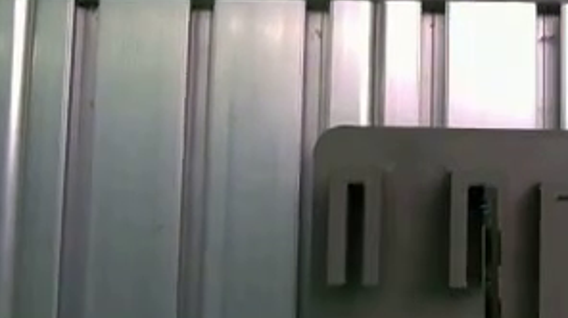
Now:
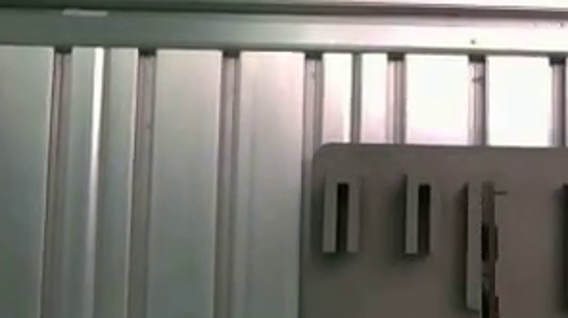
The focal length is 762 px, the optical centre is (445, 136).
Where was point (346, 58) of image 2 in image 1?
[363, 7]
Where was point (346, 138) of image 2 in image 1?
[363, 120]
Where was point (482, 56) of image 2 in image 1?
[556, 5]
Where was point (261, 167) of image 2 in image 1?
[243, 161]
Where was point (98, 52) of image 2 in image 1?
[19, 2]
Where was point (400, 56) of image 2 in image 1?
[439, 5]
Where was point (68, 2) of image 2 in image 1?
out of view
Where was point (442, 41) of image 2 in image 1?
out of view
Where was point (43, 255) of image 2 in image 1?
out of view
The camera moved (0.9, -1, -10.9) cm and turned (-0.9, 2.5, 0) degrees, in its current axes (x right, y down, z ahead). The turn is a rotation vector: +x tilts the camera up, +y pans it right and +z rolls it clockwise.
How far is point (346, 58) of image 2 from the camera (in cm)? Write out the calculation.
Match in image 1: (363, 7)
Lens distortion: small
Corrected for the turn = (363, 7) rotated by (0.9, -2.5, 0) degrees = (329, -6)
Shift in y = -6 − 58 = -64 px
Pixels from centre = -6 − 136 = -142 px
Depth = (focal length × move down − pixels from centre × move ahead) ÷ shift = (762 × (-1) − (-142) × (-10.9)) ÷ (-64) = (-762 − 1547.8) ÷ (-64) = -2309.8 ÷ (-64) = 36.1 cm
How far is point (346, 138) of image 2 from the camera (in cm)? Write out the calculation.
Match in image 1: (363, 120)
Lens distortion: small
Corrected for the turn = (363, 120) rotated by (0.9, -2.5, 0) degrees = (329, 108)
Shift in y = 108 − 138 = -30 px
Pixels from centre = 108 − 136 = -28 px
Depth = (focal length × move down − pixels from centre × move ahead) ÷ shift = (762 × (-1) − (-28) × (-10.9)) ÷ (-30) = (-762 − 305.2) ÷ (-30) = -1067.2 ÷ (-30) = 35.6 cm
